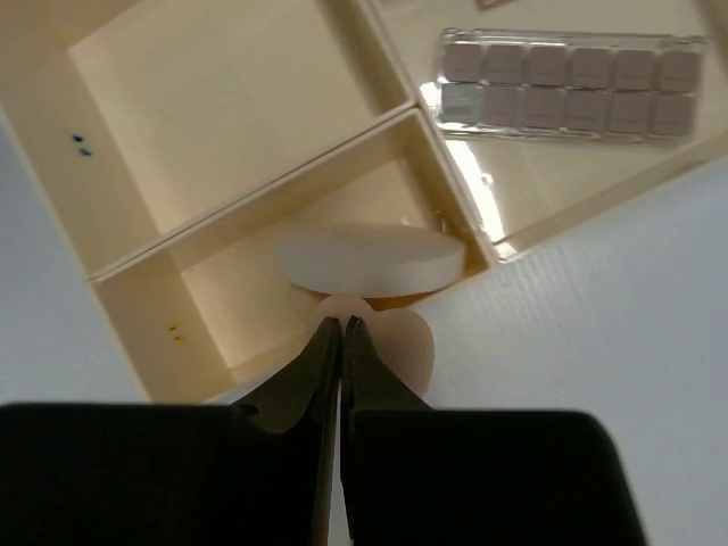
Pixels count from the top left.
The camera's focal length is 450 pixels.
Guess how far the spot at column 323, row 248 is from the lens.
18.7 cm
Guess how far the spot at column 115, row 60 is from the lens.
26.0 cm
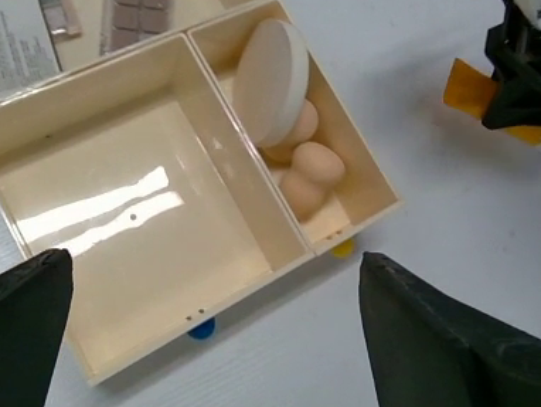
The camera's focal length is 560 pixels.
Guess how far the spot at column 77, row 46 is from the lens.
40.3 cm
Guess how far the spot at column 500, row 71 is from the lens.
37.5 cm
